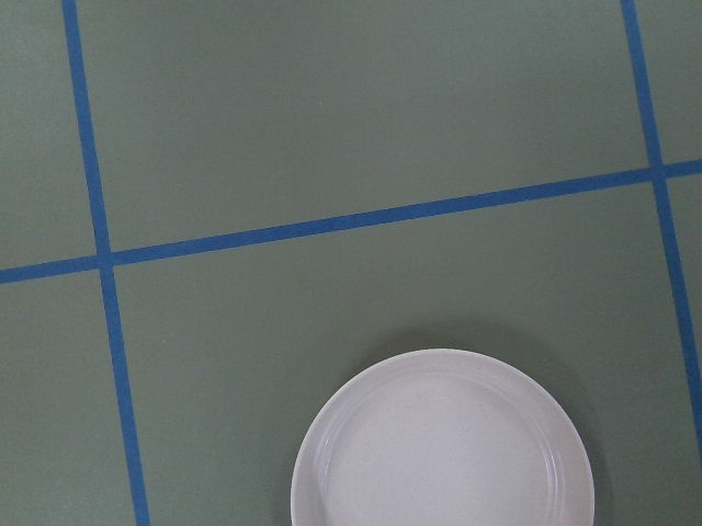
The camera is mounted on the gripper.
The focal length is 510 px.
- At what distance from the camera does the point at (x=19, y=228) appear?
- approx. 36.5 centimetres
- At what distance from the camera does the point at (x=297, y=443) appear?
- approx. 36.1 centimetres
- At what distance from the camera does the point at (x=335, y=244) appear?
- approx. 36.4 centimetres
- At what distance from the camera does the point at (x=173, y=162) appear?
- approx. 36.6 centimetres
